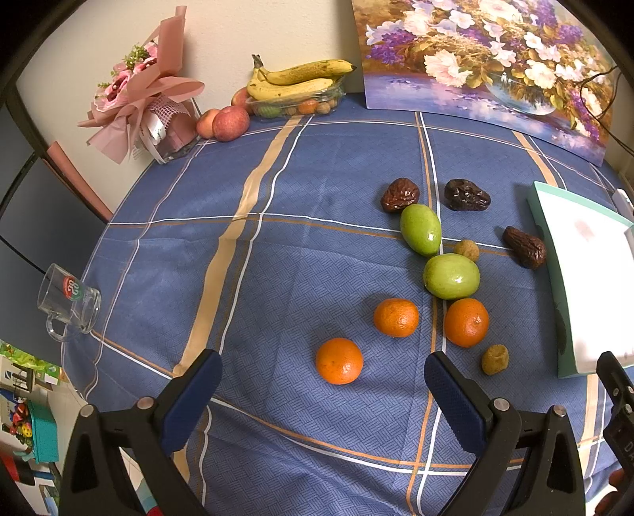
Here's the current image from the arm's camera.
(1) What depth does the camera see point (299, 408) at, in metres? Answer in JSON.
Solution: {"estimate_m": 0.175}
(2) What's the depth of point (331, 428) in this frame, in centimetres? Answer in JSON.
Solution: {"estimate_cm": 16.3}
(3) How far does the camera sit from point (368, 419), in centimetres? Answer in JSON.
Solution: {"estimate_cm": 16.2}
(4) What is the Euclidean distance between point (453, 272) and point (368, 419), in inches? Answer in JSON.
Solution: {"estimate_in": 5.1}
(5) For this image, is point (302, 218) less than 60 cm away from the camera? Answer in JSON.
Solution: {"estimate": true}
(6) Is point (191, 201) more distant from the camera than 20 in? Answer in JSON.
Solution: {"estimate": false}
